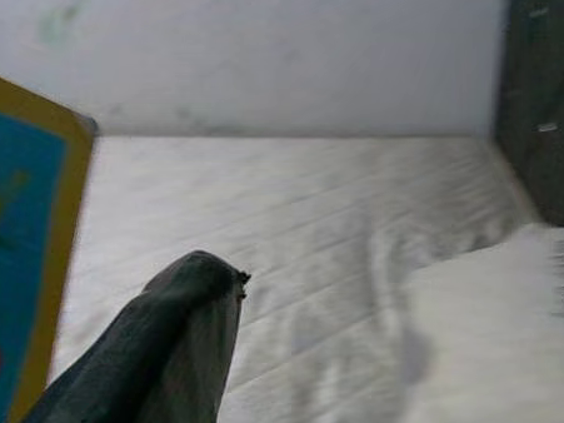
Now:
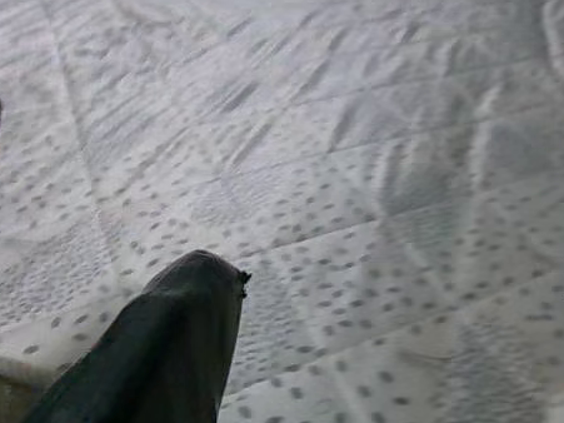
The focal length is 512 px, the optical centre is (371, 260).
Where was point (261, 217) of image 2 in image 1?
out of view
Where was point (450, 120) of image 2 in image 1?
[296, 419]
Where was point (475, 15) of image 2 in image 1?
[314, 265]
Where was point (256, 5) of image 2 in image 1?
[108, 287]
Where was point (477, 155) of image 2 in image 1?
out of view
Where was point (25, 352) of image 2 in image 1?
out of view
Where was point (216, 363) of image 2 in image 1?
on the gripper
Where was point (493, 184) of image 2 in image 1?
out of view
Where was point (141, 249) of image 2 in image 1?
out of view
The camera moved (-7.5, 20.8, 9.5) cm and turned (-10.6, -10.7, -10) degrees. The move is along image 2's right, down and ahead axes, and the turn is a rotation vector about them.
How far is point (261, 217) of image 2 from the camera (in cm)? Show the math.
Same point in image 1: out of view, so can't triangulate
Depth ~ 40.6 cm
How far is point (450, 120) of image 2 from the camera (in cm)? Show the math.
Same point in image 1: (296, 419)
Lens distortion: small
Corrected for the turn = (296, 419) rotated by (10.6, 10.7, 10) degrees = (376, 312)
Disparity in y = 312 - 120 = 192 px
Pixels from centre = 312 - 260 = 52 px
Depth = (focal length * move down - pixels from centre * move ahead) / disparity = (512 * 20.8 - 52 * 9.5) / 192 = (10649.6 - 494) / 192 = 10155.6 / 192 = 52.9 cm
